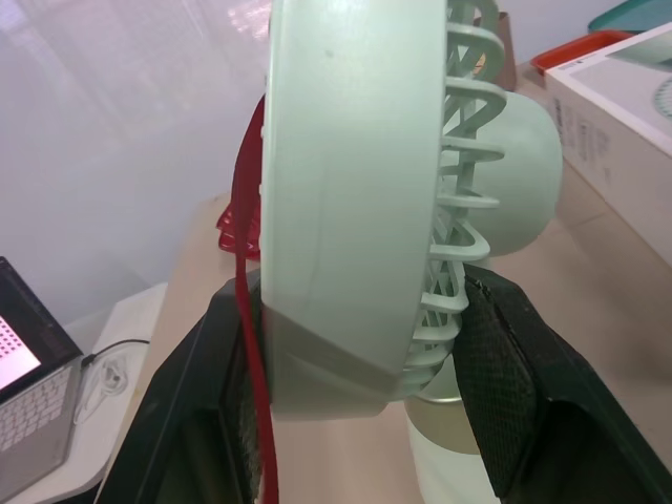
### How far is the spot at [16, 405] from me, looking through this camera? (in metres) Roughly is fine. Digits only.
0.63

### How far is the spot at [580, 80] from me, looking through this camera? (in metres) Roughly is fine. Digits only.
0.35

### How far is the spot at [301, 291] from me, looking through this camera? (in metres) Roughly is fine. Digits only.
0.06

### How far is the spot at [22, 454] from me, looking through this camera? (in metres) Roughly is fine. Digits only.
0.53

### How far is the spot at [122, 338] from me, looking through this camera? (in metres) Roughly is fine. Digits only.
0.66

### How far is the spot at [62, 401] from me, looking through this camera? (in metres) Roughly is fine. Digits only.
0.59

